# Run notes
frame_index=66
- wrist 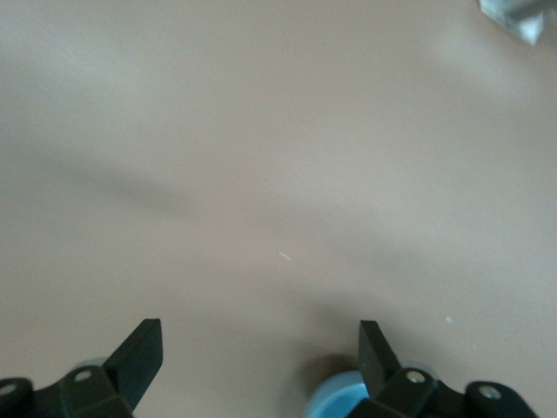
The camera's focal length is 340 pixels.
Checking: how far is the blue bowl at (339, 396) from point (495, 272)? It's about 24.5 cm.
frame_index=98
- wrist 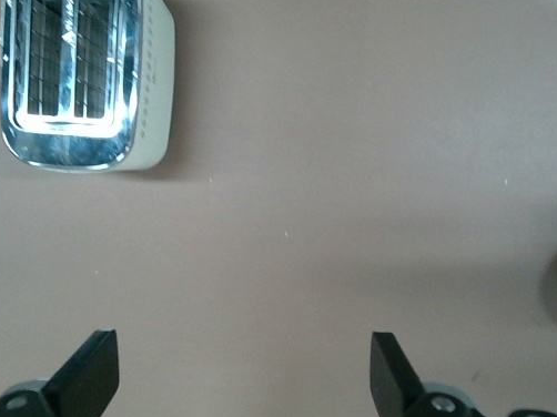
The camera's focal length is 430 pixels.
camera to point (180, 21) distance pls Roughly 62.2 cm from the viewpoint.
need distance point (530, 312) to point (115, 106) About 65.4 cm.
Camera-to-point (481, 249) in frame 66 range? Estimated at 40.9 cm.
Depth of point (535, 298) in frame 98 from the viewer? About 66.2 cm.
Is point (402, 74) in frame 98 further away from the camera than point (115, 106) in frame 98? yes
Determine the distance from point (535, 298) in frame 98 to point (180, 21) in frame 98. About 67.9 cm, straight-line.
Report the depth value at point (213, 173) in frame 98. Somewhere near 64.0 cm.
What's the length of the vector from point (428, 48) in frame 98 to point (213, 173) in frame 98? Looks like 36.9 cm.
